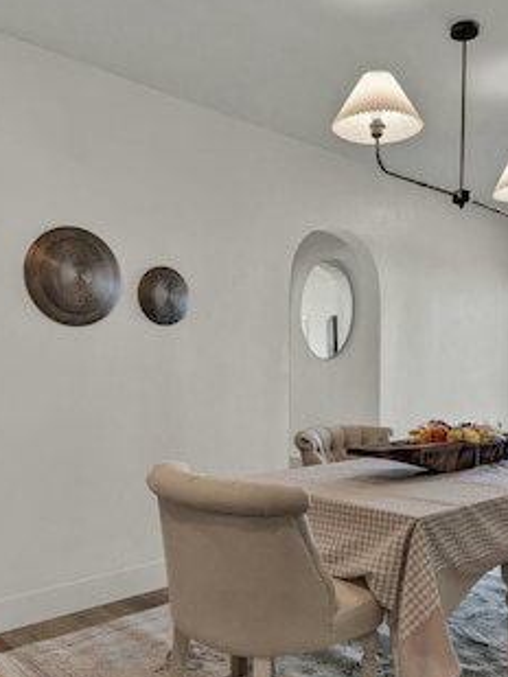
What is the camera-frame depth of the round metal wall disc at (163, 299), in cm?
348.0
